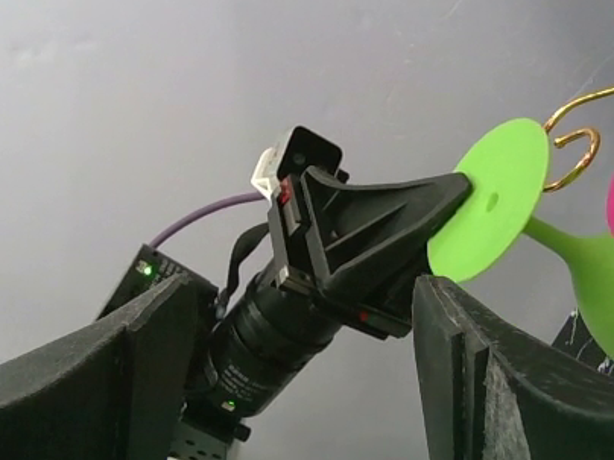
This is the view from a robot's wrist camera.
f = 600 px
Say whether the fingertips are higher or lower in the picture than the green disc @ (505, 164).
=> Lower.
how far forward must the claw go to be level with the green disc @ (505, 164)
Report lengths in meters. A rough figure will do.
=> 0.09 m.
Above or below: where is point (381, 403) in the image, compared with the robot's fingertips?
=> Below.
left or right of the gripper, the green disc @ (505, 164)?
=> Right.
